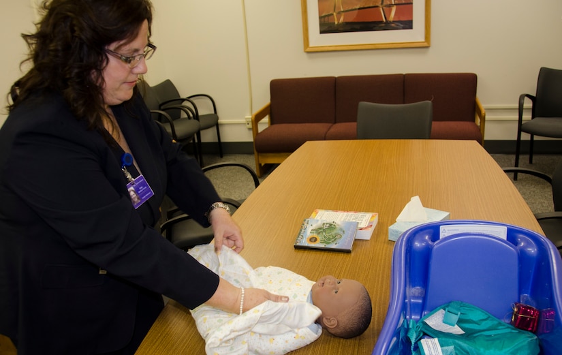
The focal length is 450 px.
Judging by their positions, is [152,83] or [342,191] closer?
[342,191]

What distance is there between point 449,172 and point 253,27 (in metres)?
3.61

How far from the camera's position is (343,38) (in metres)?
5.00

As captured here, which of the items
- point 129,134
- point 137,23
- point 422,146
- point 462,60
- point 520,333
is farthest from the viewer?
point 462,60

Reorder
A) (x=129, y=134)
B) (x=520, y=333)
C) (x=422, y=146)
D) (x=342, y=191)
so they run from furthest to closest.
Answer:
(x=422, y=146), (x=342, y=191), (x=129, y=134), (x=520, y=333)

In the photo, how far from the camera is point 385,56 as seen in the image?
4969 mm

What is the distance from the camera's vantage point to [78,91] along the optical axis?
43.9 inches

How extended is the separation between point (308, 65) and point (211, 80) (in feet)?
3.96

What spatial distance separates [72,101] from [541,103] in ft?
15.3

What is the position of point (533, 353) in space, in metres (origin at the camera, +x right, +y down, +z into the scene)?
(0.52, 0.36, 0.94)

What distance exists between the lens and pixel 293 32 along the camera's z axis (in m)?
5.12

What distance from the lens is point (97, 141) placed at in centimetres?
117

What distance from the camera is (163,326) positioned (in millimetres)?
1255

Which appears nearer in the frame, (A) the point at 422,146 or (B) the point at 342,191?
(B) the point at 342,191

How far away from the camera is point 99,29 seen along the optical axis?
3.52ft

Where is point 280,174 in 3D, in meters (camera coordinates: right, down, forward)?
(0.00, -0.02, 2.39)

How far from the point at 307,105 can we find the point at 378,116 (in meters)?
1.98

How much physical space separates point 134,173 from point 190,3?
14.6 feet

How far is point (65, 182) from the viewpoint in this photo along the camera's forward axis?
1047 mm

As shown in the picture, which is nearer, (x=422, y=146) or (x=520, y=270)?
(x=520, y=270)

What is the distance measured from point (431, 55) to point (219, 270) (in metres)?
4.24

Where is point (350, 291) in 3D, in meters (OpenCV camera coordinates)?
(0.18, 0.30, 1.20)

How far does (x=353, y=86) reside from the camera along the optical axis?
493cm
